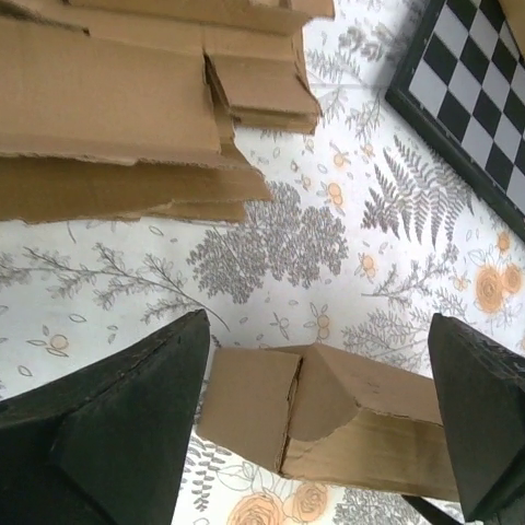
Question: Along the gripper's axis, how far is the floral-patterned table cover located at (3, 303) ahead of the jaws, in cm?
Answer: To be level with the floral-patterned table cover located at (3, 303), the gripper must still advance 4.7 centimeters.

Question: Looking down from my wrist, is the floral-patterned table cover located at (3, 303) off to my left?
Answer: yes

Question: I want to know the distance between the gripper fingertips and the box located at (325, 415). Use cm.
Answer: The box located at (325, 415) lies roughly 5.4 centimeters from the fingertips.

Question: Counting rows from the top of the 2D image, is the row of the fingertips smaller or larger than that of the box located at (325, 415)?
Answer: The row number is smaller for the fingertips.

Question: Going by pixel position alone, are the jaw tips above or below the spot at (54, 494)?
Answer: In the picture, the jaw tips are above the spot at (54, 494).

